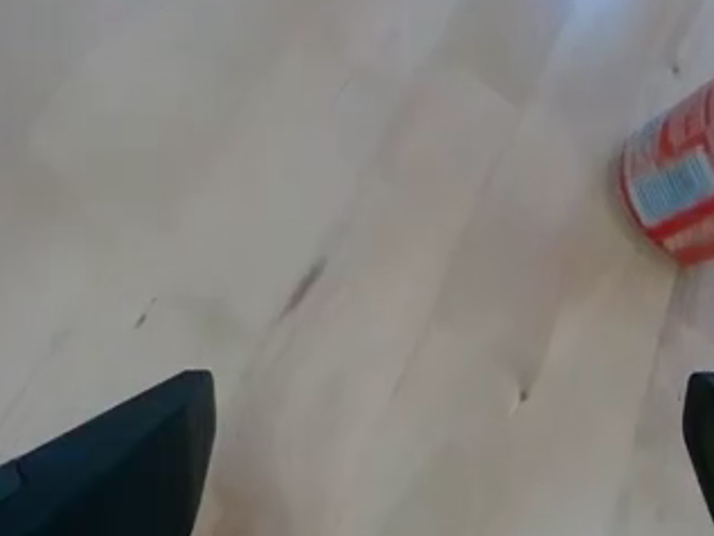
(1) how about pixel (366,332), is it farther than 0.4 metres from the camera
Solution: no
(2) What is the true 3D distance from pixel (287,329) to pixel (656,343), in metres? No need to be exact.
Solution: 0.16 metres
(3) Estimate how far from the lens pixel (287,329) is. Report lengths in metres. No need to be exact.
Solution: 0.23 metres
